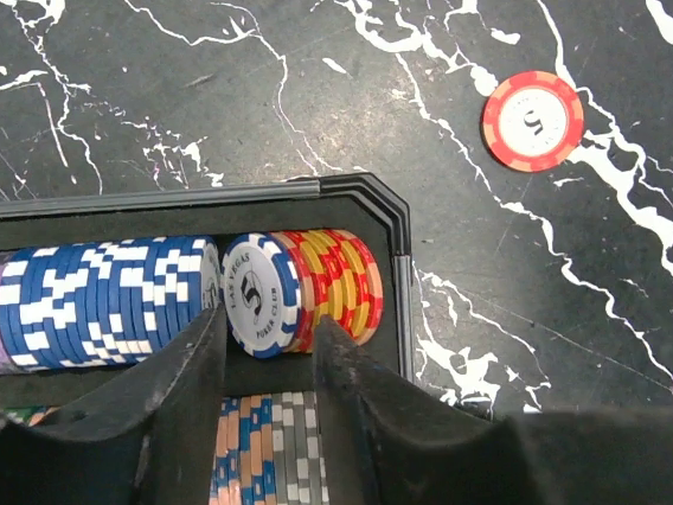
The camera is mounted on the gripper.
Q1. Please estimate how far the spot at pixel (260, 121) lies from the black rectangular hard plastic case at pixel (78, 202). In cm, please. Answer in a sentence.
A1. The segment joining the spot at pixel (260, 121) and the black rectangular hard plastic case at pixel (78, 202) has a length of 8.3 centimetres.

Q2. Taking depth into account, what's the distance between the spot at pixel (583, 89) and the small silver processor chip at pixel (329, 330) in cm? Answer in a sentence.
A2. I can't tell, because I don't see any small silver processor chip.

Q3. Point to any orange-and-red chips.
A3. (343, 281)

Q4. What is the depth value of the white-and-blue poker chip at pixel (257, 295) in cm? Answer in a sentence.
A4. Relative to the camera, the white-and-blue poker chip at pixel (257, 295) sits at a depth of 15.6 centimetres.

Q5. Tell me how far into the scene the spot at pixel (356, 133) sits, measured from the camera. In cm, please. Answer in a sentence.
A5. The camera is separated from the spot at pixel (356, 133) by 21.1 centimetres.

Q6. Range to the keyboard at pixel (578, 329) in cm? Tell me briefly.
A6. I can't see the keyboard here.

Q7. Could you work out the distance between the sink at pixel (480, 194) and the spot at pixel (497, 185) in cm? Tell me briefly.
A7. This photo doesn't show any sink.

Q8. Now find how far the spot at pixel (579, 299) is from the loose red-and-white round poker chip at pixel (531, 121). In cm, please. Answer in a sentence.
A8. The estimated distance from the spot at pixel (579, 299) to the loose red-and-white round poker chip at pixel (531, 121) is 7.5 centimetres.

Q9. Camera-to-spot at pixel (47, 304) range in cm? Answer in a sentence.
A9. By my estimate, the spot at pixel (47, 304) is 13.7 centimetres from the camera.

